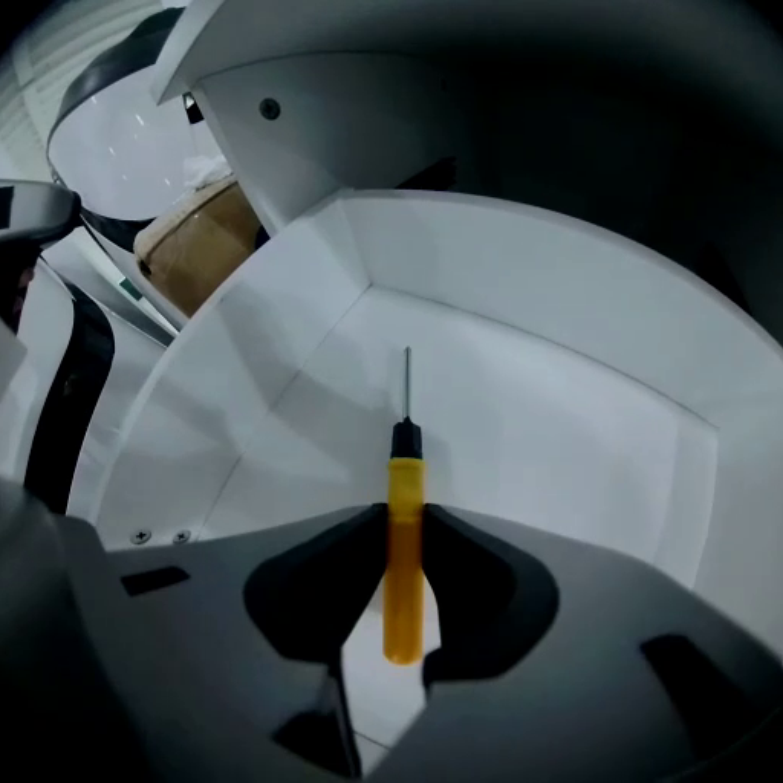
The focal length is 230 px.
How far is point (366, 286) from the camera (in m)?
0.19
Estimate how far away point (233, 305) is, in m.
0.10
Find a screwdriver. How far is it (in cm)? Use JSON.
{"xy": [401, 552], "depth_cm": 9.7}
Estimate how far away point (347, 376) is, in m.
0.16
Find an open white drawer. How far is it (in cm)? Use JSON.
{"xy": [600, 415], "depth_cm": 12.3}
